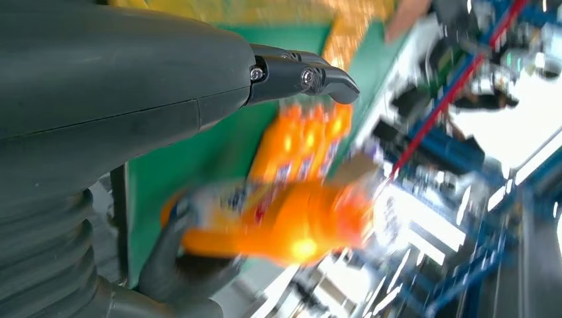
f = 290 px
<question>Less than 47 inches from the camera: is that where the spot at (340, 112) is?</question>
<answer>Yes.</answer>
